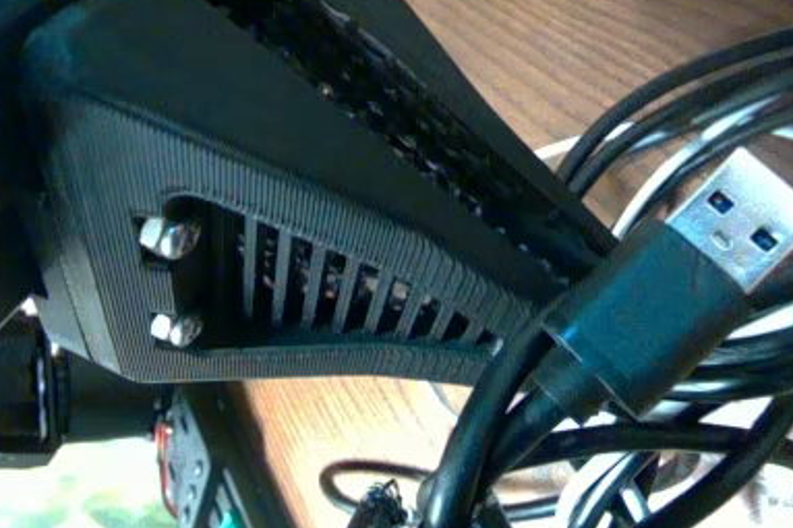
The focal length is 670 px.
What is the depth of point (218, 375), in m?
0.11
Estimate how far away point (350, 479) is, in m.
0.30
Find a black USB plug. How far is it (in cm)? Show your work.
Position in the image: (657, 307)
Endpoints: (555, 402), (783, 183)
Apparent size = √((783 - 555)² + (402 - 183)²) = 316 px
Actual size ≈ 4.0 cm
Distance from the camera = focal length · actual size / apparent size = 670 · 4.0 / 316 = 8.5 cm
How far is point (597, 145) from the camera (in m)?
0.16
